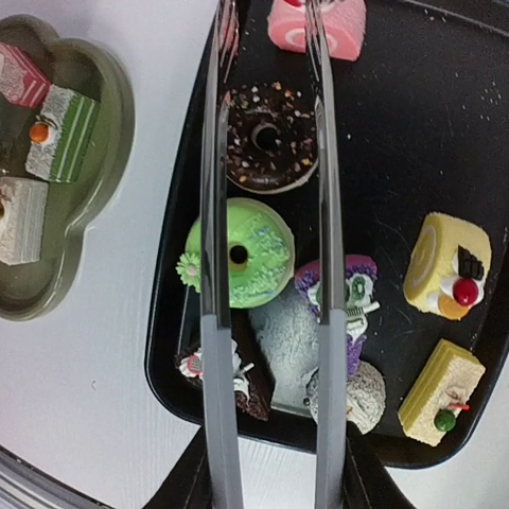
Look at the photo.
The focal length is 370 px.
In image terms, the vertical direction the black tray at pixel (x=450, y=101) must move to reach the green doughnut at pixel (x=261, y=251) is down.
direction to move the green doughnut at pixel (x=261, y=251) to reach the black tray at pixel (x=450, y=101), left or right: right
In image terms, the vertical direction the green doughnut at pixel (x=261, y=251) must move to reach the chocolate doughnut at pixel (x=270, y=124) is up.
In this photo, the way the chocolate doughnut at pixel (x=270, y=124) must go, left or right, to reach the black tray at pixel (x=450, y=101) is right.
